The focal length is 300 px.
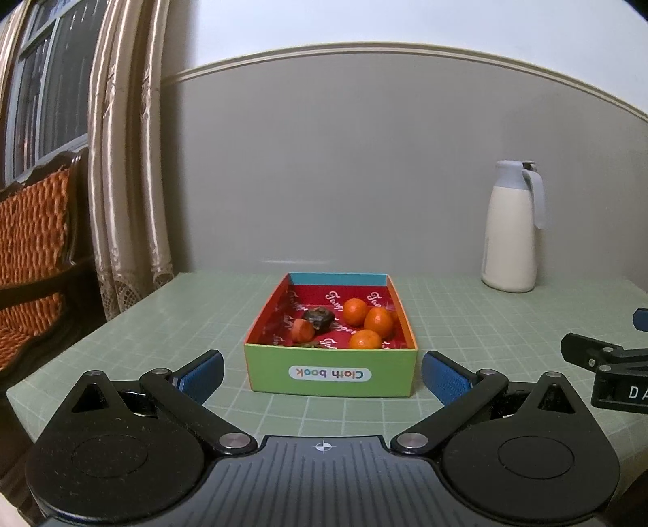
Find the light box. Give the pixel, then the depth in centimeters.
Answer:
(330, 374), 27.3 centimeters

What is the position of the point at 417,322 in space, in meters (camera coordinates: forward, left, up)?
(0.441, -0.143, -0.064)

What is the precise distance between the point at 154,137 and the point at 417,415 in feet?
2.551

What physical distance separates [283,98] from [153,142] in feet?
1.097

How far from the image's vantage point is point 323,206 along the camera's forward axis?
67.1 cm

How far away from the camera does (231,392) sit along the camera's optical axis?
0.291 m

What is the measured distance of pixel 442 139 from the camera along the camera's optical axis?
0.586 meters

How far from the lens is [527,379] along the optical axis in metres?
0.279

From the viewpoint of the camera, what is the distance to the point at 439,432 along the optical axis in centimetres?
6.2

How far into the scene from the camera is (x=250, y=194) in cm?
68.7

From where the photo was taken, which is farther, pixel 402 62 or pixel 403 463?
pixel 402 62

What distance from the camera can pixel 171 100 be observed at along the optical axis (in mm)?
635

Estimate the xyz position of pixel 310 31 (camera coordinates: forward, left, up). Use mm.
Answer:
(549, 32, 601)

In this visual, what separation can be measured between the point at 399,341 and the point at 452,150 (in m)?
0.475

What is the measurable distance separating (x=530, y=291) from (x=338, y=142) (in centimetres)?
53.1

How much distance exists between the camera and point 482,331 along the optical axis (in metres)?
0.397

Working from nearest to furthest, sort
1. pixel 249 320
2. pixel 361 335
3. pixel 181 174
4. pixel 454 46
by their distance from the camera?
pixel 361 335, pixel 249 320, pixel 454 46, pixel 181 174

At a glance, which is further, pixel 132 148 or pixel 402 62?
pixel 132 148
